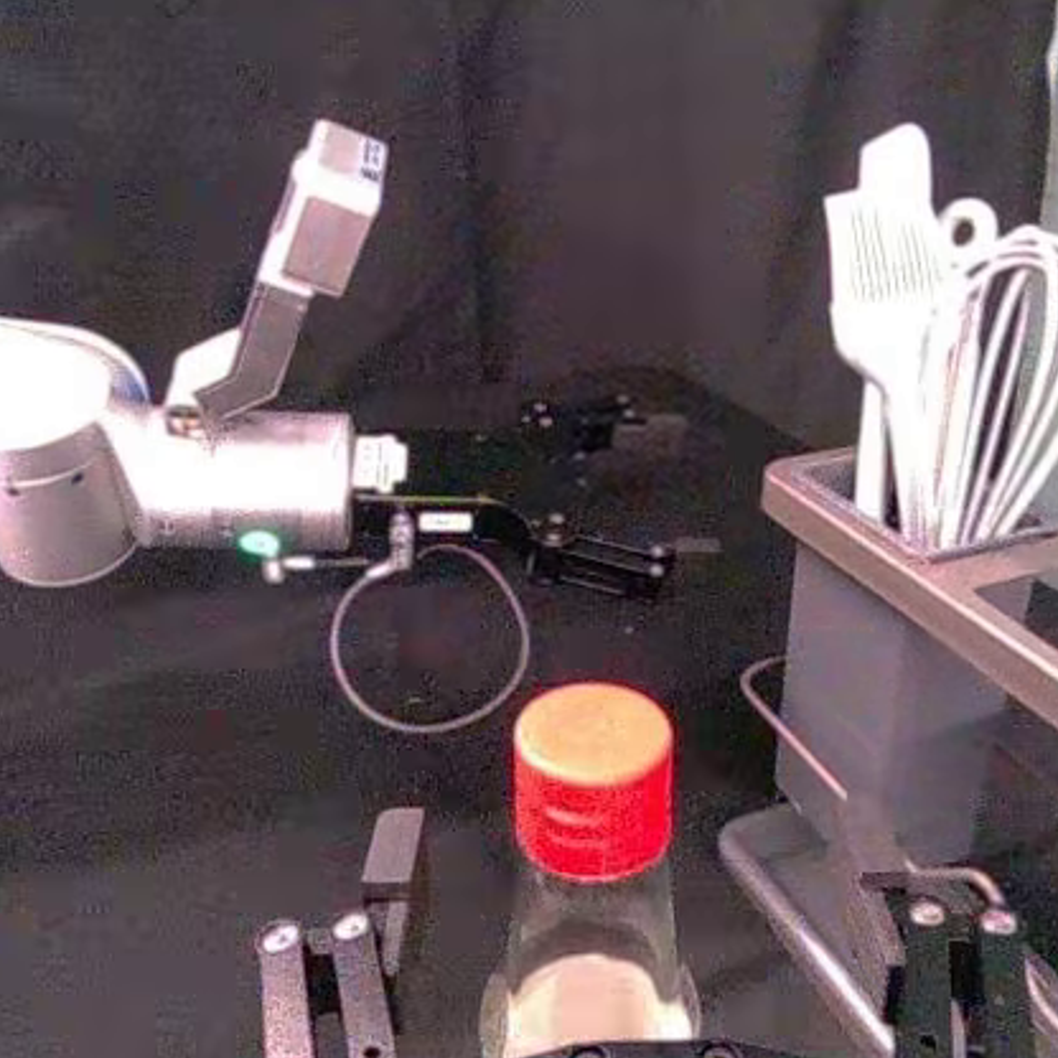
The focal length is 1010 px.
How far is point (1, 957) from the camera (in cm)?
33.3
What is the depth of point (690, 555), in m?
0.403
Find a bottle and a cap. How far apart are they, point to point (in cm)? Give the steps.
Bottle: pixel (593, 972), depth ≈ 18.1 cm
Cap: pixel (593, 807), depth ≈ 17.0 cm
Gap in the image plane ≈ 3.4 cm
Depth gap = 18.1 - 17.0 = 1.1 cm
Distance = √(gap in the image plane² + depth gap²) = √(3.4² + 1.1²) = 3.6 cm
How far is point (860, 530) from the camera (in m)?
0.276
